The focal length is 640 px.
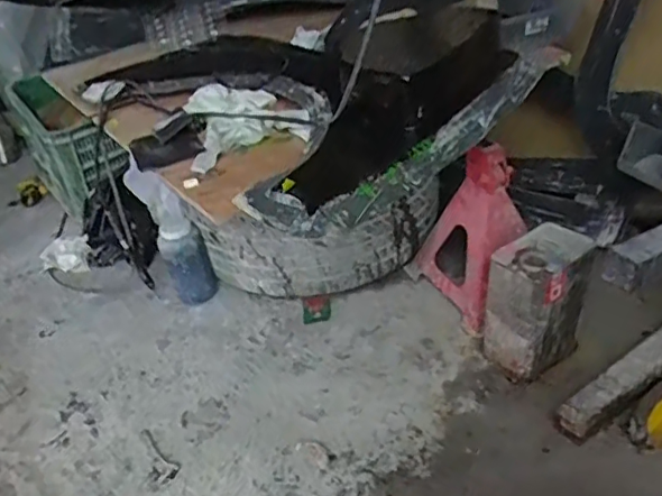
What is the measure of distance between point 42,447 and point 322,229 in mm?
742

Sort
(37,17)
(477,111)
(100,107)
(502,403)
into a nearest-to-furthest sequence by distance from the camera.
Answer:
1. (477,111)
2. (502,403)
3. (100,107)
4. (37,17)

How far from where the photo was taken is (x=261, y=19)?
171.5 centimetres

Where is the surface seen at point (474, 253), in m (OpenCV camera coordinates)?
(0.282, 0.010, 1.258)

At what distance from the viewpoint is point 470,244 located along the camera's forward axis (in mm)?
1278

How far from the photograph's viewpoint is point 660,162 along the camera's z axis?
3.405 feet

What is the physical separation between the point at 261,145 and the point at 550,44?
59.3 centimetres

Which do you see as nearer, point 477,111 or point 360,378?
point 477,111

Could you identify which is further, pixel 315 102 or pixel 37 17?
pixel 37 17

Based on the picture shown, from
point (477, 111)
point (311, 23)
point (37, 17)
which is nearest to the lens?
point (477, 111)

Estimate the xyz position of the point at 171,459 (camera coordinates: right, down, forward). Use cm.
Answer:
(-27.2, 36.0, 108.5)

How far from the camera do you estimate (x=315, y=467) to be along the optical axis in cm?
103.4

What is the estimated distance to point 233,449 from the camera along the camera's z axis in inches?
43.00

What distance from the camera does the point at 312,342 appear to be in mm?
1288

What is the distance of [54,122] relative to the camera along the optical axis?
1.729 meters

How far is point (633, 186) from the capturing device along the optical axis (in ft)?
3.990

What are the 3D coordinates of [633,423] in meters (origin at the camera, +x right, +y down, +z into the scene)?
(0.470, 0.273, 0.991)

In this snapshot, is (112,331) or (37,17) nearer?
(112,331)

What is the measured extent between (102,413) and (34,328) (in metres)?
0.373

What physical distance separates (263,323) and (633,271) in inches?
29.60

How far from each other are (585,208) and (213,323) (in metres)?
0.834

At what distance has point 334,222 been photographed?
77.7 cm

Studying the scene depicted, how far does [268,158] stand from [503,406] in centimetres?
58.2
